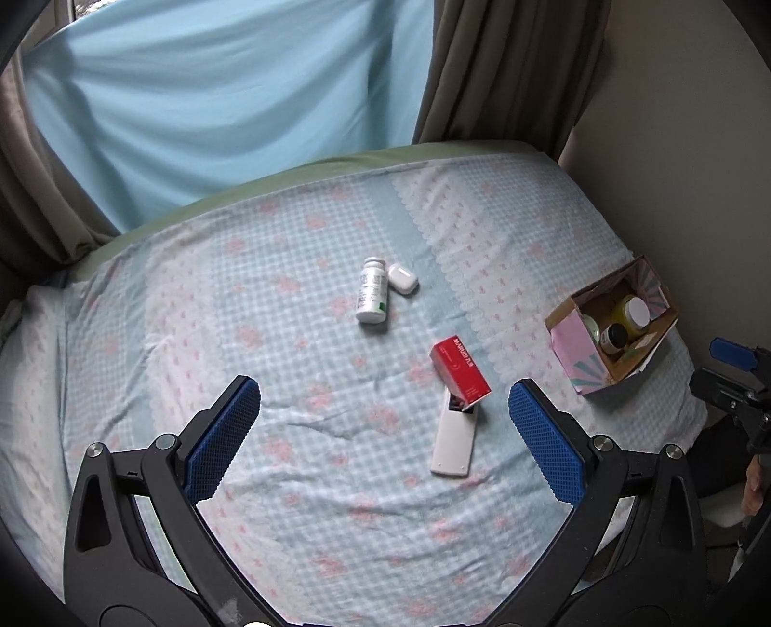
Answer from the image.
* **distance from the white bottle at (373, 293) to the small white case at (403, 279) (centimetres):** 7
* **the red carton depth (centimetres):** 42
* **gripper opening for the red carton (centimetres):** 5
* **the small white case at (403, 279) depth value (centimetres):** 52
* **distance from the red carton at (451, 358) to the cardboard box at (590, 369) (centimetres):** 26
